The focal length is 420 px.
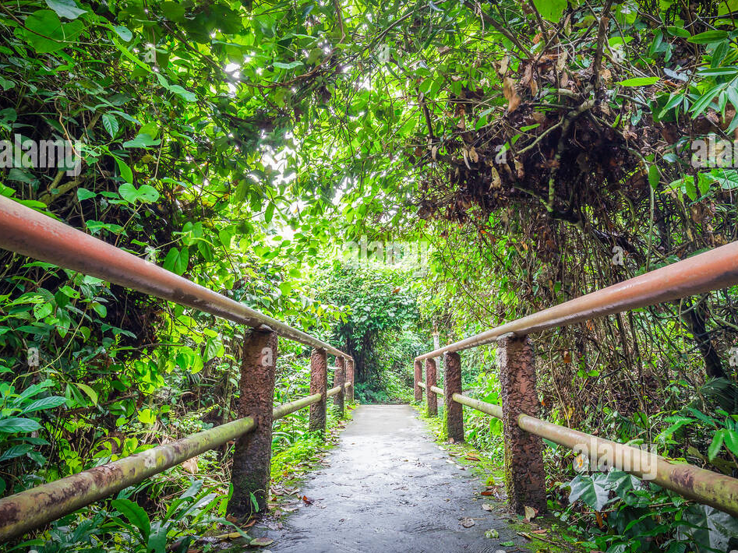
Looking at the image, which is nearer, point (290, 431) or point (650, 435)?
point (650, 435)

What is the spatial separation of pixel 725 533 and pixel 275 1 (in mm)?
2434

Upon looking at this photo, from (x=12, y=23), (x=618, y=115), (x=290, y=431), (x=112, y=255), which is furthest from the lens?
(x=290, y=431)

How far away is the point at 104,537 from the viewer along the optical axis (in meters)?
1.79

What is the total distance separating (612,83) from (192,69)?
1866mm

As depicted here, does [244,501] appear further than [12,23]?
Yes

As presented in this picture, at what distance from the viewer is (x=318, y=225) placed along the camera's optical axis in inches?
132

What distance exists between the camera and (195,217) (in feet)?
7.66

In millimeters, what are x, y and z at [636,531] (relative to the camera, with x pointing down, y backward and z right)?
(851, -1319, 892)

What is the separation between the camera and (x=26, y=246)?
717 millimetres

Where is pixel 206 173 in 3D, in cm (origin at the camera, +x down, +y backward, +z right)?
(-56, -234, -88)

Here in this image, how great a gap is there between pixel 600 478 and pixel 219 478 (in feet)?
8.10

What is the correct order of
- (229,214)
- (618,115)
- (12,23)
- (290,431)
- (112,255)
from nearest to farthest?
1. (112,255)
2. (12,23)
3. (618,115)
4. (229,214)
5. (290,431)

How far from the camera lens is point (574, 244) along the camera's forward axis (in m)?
2.45

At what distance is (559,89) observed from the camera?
2.03 meters

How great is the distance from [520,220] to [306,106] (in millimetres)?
1543

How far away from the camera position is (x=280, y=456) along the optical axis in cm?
291

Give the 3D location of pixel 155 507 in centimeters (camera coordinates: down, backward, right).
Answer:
(131, -235, -120)

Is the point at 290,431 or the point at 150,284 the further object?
the point at 290,431

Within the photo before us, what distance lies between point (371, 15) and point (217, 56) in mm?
1430

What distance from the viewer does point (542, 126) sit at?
2.31 meters

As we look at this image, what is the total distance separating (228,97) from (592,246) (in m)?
2.08

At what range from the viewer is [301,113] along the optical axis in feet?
7.66
